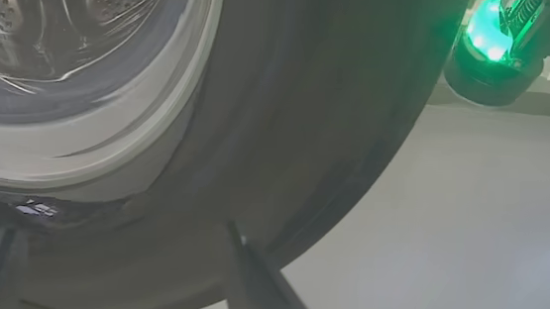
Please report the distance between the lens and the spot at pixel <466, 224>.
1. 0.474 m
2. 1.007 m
2. 1.007 m
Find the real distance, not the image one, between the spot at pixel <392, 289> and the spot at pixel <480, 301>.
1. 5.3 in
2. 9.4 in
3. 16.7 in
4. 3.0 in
1. 5.3 in
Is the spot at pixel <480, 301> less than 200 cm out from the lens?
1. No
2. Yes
2. Yes
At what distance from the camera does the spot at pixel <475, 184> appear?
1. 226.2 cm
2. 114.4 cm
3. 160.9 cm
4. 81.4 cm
2. 114.4 cm
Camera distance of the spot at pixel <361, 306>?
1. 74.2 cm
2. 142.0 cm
1. 74.2 cm
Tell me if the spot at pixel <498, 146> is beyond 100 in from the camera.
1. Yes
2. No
2. No
